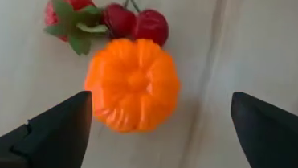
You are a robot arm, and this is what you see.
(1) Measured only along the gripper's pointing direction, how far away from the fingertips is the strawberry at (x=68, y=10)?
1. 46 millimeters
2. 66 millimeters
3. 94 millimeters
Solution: 1
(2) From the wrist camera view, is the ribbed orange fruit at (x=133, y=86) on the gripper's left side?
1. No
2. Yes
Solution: 2
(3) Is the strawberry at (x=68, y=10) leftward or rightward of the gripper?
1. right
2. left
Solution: 2
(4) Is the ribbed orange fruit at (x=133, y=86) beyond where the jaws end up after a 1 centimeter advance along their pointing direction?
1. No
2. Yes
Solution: 2
